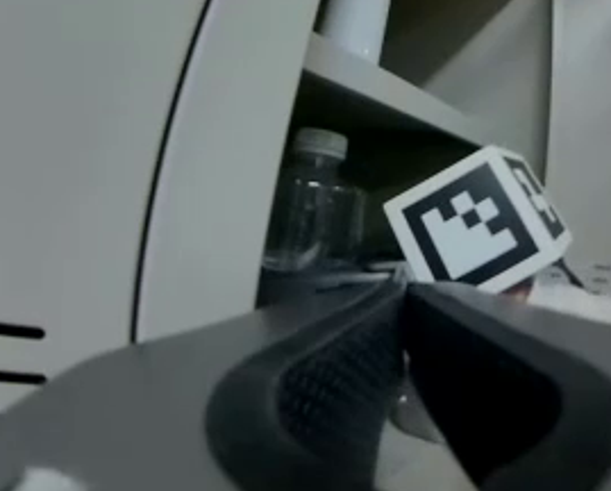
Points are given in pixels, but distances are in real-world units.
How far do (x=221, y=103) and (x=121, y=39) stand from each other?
0.086ft

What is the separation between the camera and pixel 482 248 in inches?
5.78

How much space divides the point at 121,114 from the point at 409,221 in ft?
0.44

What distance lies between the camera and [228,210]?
0.285 ft

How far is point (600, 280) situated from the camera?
0.23 meters

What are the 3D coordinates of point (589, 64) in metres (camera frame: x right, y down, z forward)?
(0.248, -0.142, 0.204)

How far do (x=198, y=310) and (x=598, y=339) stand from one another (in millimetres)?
92

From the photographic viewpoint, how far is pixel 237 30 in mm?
73

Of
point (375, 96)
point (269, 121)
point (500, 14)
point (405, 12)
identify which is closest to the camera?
point (269, 121)

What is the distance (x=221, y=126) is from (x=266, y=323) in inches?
1.96

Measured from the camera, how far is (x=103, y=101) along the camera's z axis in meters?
0.06

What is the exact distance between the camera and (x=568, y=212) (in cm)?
23.5

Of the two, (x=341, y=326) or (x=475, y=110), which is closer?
(x=341, y=326)

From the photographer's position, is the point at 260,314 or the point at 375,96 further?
the point at 375,96

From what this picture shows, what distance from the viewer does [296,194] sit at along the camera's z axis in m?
0.25

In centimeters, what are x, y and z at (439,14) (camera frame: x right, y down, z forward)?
(15.4, -26.9, 32.1)

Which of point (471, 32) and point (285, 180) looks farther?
point (471, 32)

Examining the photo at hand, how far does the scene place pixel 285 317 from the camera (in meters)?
0.10

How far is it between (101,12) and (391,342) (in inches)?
4.53

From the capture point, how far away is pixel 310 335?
8.5 centimetres

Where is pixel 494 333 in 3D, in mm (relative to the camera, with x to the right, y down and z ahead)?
(43, 23, 77)

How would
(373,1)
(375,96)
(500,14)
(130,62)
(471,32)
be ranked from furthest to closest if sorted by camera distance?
(471,32), (500,14), (373,1), (375,96), (130,62)

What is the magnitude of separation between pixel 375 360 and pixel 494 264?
77 millimetres
